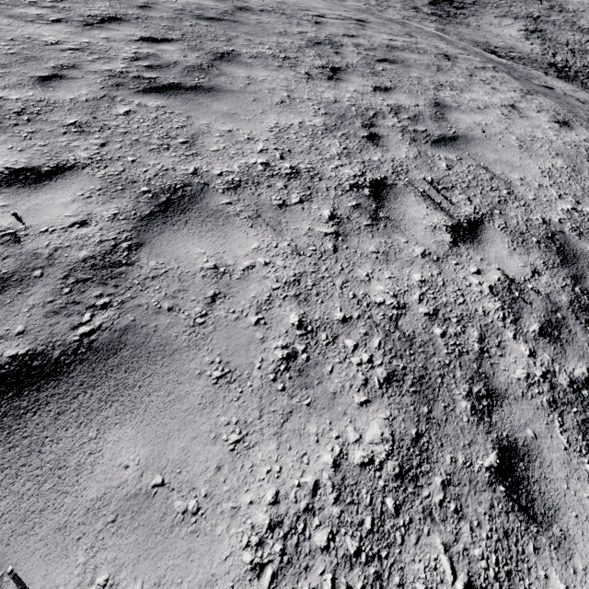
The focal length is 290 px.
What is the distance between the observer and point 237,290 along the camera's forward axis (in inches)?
84.7

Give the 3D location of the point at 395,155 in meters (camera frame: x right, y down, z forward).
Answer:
(1.36, -1.87, 3.99)

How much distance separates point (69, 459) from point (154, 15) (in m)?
7.87

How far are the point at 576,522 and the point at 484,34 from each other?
75935 millimetres

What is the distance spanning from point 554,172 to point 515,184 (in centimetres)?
113

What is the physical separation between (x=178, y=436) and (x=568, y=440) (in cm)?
241

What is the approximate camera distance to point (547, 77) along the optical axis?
55.6 feet

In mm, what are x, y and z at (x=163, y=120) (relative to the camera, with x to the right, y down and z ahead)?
(-1532, -2037, 3439)

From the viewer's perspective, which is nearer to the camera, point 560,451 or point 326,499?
point 326,499

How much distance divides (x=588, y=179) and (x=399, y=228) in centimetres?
405

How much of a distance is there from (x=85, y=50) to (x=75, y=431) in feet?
17.4

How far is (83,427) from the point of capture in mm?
1474

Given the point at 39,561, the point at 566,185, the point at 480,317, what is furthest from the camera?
the point at 566,185

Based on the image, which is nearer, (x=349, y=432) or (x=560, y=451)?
(x=349, y=432)

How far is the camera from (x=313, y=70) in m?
5.59

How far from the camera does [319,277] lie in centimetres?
238

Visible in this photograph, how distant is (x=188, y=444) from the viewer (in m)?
1.51

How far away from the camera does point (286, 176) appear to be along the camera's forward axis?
3197 mm

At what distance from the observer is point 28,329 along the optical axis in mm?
1717

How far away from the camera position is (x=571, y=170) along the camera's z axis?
4730 mm

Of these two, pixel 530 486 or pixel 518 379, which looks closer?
pixel 530 486

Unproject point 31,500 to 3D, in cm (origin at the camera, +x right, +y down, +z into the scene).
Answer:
(-114, 89, 128)

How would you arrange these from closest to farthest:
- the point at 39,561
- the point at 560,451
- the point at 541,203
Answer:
1. the point at 39,561
2. the point at 560,451
3. the point at 541,203
